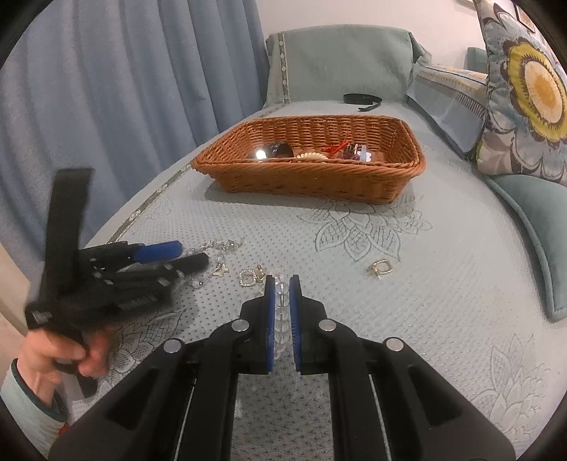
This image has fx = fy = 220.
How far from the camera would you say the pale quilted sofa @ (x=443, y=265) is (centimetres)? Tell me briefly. From the lens, the pale quilted sofa @ (x=443, y=265) is about 16.0 cm away.
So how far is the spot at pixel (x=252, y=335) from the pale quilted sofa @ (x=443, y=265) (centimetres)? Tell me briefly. Straight-line distance, the spot at pixel (x=252, y=335) to the pale quilted sofa @ (x=443, y=265): 18.1 cm.
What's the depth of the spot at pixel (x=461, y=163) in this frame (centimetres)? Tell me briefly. In camera coordinates, the spot at pixel (x=461, y=163) has a depth of 31.5 cm.
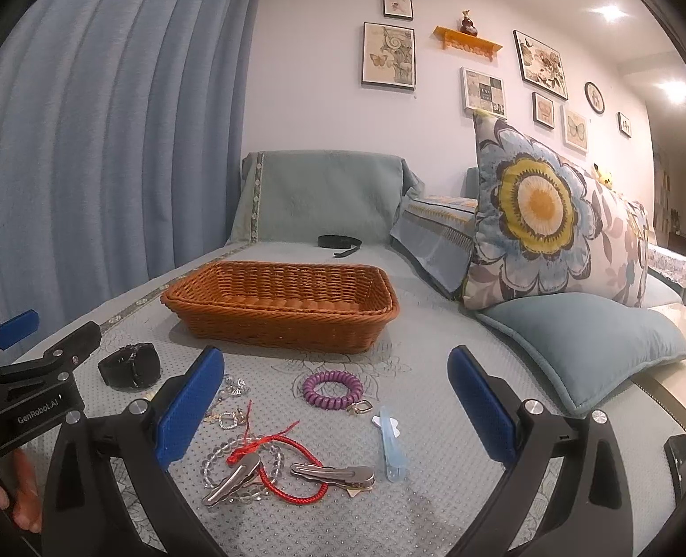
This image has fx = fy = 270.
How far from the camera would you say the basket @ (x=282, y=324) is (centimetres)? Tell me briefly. From the lens, the basket @ (x=282, y=324) is about 28.3 cm away.
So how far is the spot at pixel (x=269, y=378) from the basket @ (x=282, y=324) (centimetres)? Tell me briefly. Straight-line distance, the spot at pixel (x=269, y=378) to the basket @ (x=282, y=324): 5.9 cm.
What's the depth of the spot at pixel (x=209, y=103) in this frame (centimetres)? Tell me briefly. In camera coordinates, the spot at pixel (x=209, y=103) has a depth of 89.2 cm.
